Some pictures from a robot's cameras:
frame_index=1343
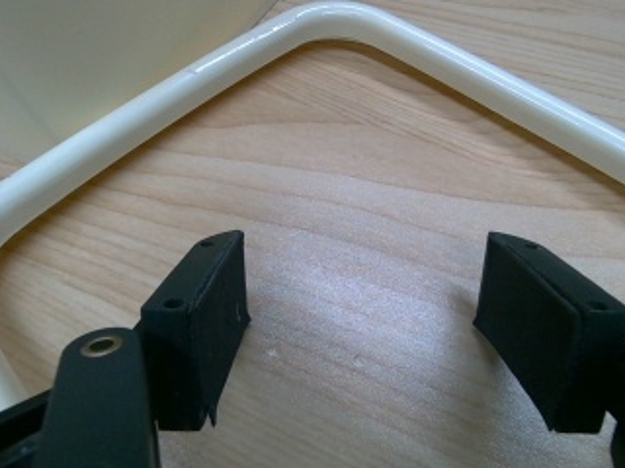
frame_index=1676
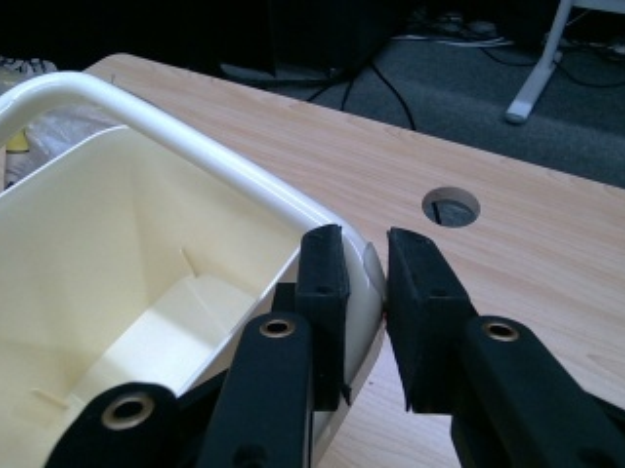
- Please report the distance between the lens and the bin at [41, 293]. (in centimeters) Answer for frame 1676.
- 25.2 centimetres
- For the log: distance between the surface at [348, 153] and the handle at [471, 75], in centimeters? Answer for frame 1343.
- 4.9 centimetres
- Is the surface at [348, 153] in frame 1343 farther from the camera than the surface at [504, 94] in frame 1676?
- nope
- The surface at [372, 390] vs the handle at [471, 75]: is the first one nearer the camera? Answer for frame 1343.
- yep
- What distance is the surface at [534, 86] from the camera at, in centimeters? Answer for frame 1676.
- 148.2 centimetres
